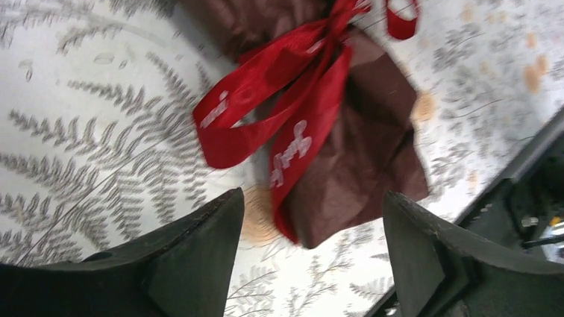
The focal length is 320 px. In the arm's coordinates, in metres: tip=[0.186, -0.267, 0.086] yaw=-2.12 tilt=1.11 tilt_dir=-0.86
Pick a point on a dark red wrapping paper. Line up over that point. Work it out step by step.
Dark red wrapping paper: pixel (247, 10)
Spot straight below the gripper: (255, 202)
Error right in the picture: about -0.025 m
Error up in the picture: about 0.104 m
Picture right, in the arm's axes = (cos(yaw), sin(yaw)) = (cos(-2.12), sin(-2.12)) = (-0.522, -0.853)
Picture up, in the arm's axes = (-sin(yaw), cos(yaw)) = (0.853, -0.522)
Move = error right * picture right + error up * picture up = -0.025 * (-0.522, -0.853) + 0.104 * (0.853, -0.522) = (0.102, -0.033) m
Target = tip + move = (0.186, -0.267) + (0.102, -0.033) = (0.288, -0.300) m
Length of the move = sqrt(0.102^2 + (-0.033)^2) = 0.107 m
Already lined up (within 0.02 m)? 0.107 >= 0.02, so no
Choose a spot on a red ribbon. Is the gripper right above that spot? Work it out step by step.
Red ribbon: pixel (295, 60)
Spot straight below the gripper: (255, 202)
Error right in the picture: about 0.005 m
Error up in the picture: about 0.082 m
Picture right, in the arm's axes = (cos(yaw), sin(yaw)) = (cos(-2.12), sin(-2.12)) = (-0.522, -0.853)
Picture up, in the arm's axes = (-sin(yaw), cos(yaw)) = (0.853, -0.522)
Move = error right * picture right + error up * picture up = 0.005 * (-0.522, -0.853) + 0.082 * (0.853, -0.522) = (0.067, -0.047) m
Target = tip + move = (0.186, -0.267) + (0.067, -0.047) = (0.253, -0.314) m
Length of the move = sqrt(0.067^2 + (-0.047)^2) = 0.082 m
Lined up (within 0.02 m)? 0.082 >= 0.02, so no
